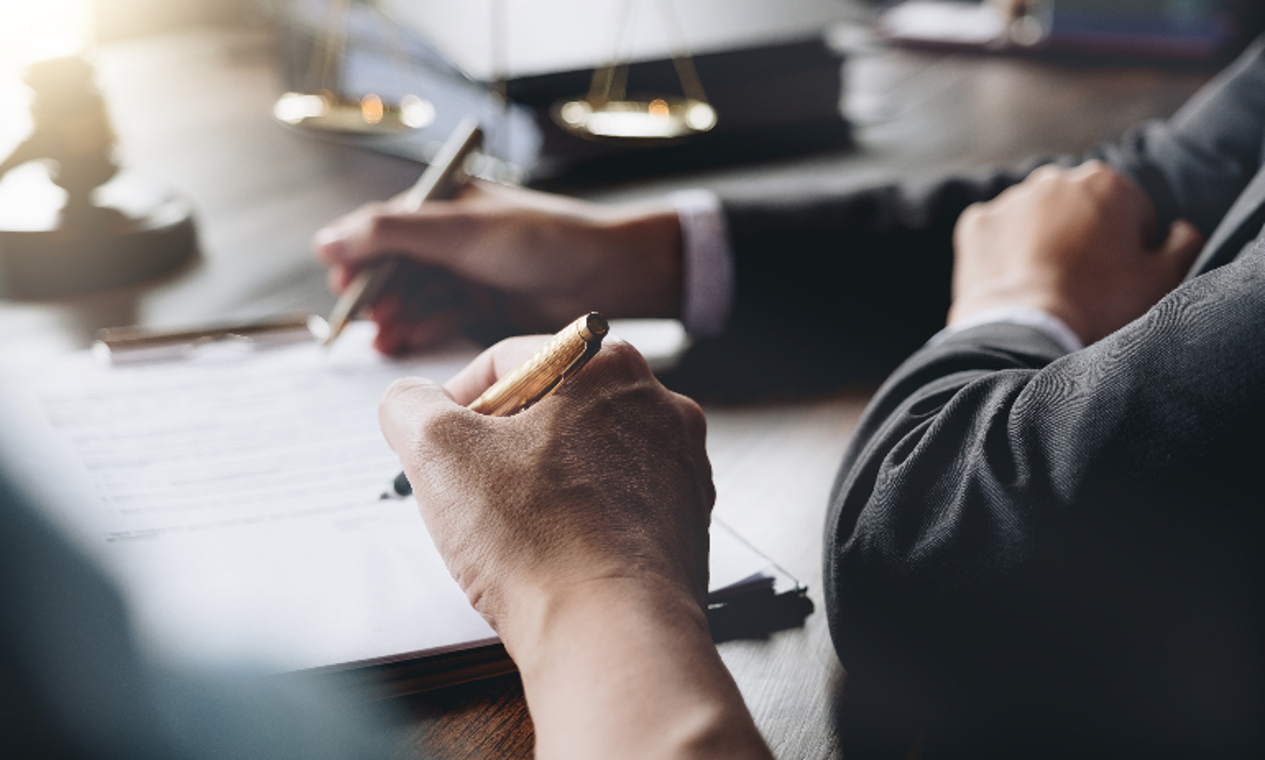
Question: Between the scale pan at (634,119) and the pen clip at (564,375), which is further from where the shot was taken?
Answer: Probably the scale pan.

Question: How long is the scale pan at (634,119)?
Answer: 9.6cm or so.

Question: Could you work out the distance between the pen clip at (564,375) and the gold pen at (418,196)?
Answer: About 28.7cm, straight-line.

